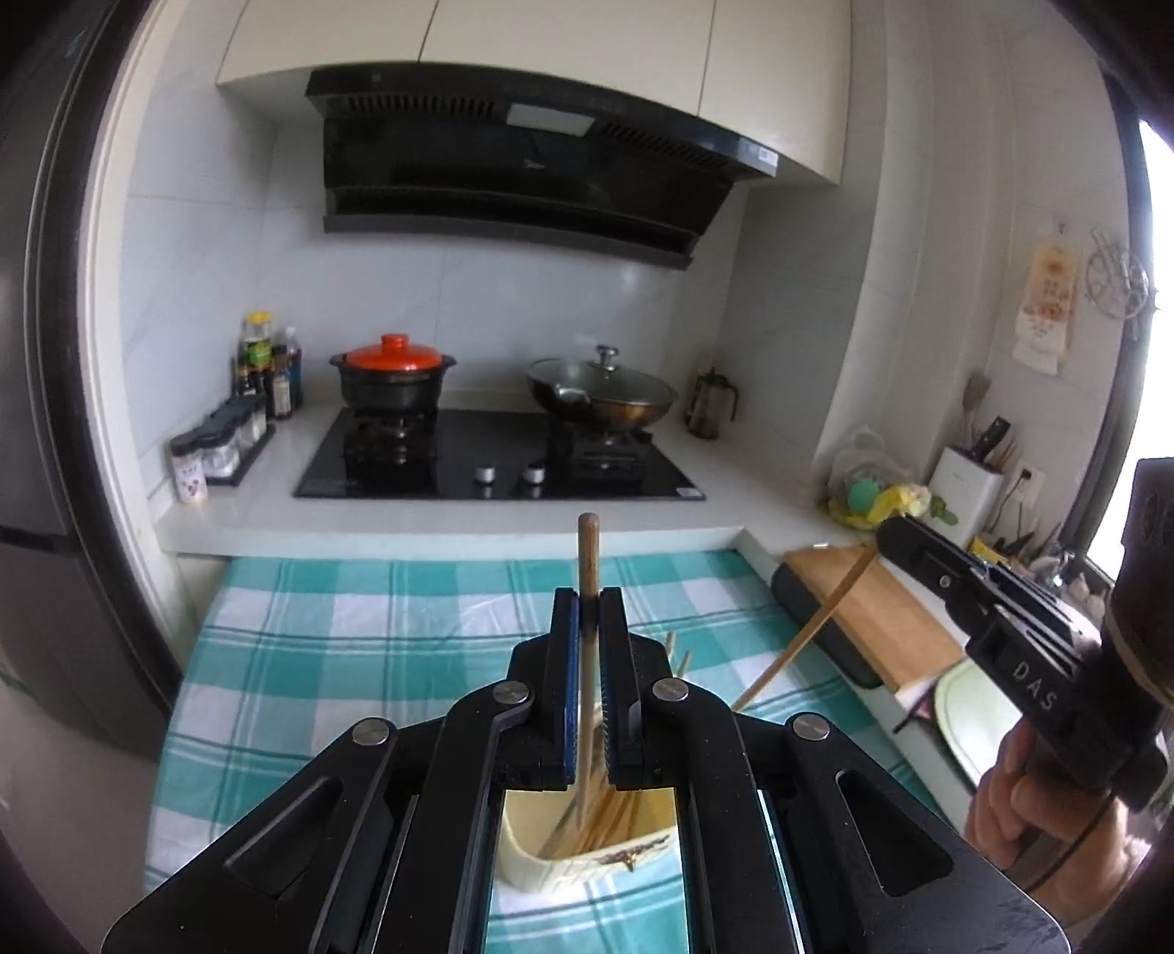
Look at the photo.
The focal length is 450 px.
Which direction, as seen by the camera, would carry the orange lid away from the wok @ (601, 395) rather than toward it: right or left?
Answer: left
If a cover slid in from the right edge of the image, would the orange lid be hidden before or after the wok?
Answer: after
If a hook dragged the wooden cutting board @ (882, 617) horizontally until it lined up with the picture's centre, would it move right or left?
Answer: left
